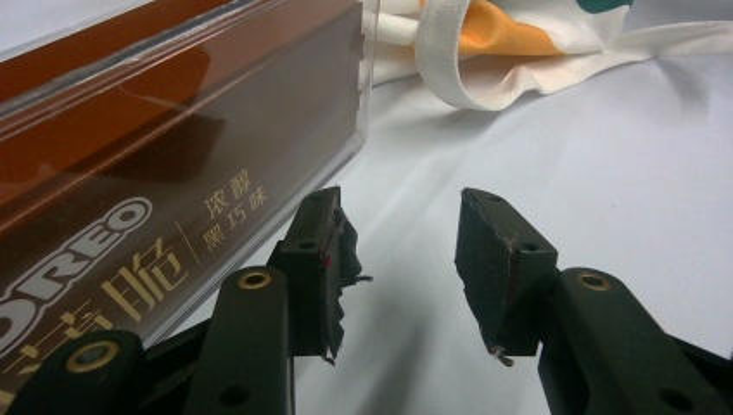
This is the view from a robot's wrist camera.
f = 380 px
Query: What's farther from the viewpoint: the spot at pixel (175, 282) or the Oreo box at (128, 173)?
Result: spot at pixel (175, 282)
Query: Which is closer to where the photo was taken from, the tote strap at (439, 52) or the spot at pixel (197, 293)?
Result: spot at pixel (197, 293)
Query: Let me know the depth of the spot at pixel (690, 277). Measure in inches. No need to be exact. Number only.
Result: 5
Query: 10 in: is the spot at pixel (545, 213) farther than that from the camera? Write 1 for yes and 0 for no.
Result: 0
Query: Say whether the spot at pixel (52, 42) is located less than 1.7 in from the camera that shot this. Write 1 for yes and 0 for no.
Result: 0
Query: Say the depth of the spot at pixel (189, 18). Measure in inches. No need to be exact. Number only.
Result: 4
